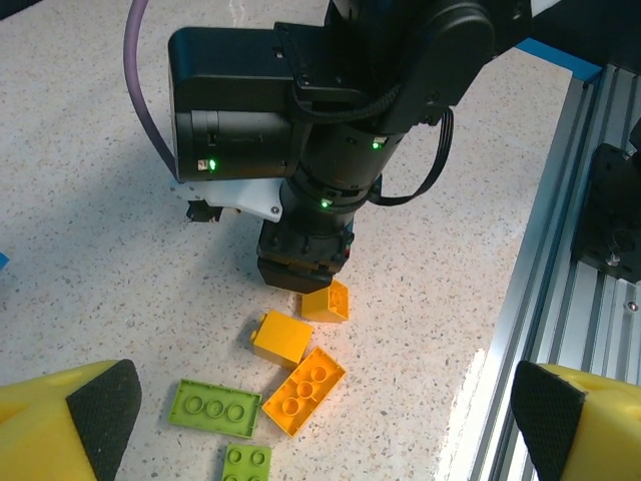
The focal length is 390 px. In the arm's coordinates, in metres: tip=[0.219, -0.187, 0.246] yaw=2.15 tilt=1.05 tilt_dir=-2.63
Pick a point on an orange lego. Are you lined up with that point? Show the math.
Orange lego: at (292, 405)
Going straight down, the gripper lands at: (287, 454)
Error right in the picture ≈ 0.002 m
Error up in the picture ≈ 0.031 m
Picture right, in the arm's axes = (cos(yaw), sin(yaw)) = (cos(2.15), sin(2.15)) = (-0.547, 0.837)
Picture up, in the arm's axes = (-sin(yaw), cos(yaw)) = (-0.837, -0.547)
Move = error right × picture right + error up × picture up = 0.002 × (-0.547, 0.837) + 0.031 × (-0.837, -0.547) = (-0.027, -0.015) m
New position = tip + move = (0.219, -0.187) + (-0.027, -0.015) = (0.192, -0.202) m
Length of the move = √((-0.027)² + (-0.015)²) = 0.031 m
Lined up (within 0.02 m)? 0.031 ≥ 0.02, so no
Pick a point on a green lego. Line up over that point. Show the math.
Green lego: at (212, 408)
Going straight down, the gripper lands at: (287, 454)
Error right in the picture ≈ -0.058 m
Error up in the picture ≈ 0.028 m
Picture right, in the arm's axes = (cos(yaw), sin(yaw)) = (cos(2.15), sin(2.15)) = (-0.547, 0.837)
Picture up, in the arm's axes = (-sin(yaw), cos(yaw)) = (-0.837, -0.547)
Move = error right × picture right + error up × picture up = -0.058 × (-0.547, 0.837) + 0.028 × (-0.837, -0.547) = (0.008, -0.064) m
New position = tip + move = (0.219, -0.187) + (0.008, -0.064) = (0.227, -0.251) m
Length of the move = √(0.008² + (-0.064)²) = 0.064 m
Already lined up (within 0.02 m)? 0.064 ≥ 0.02, so no
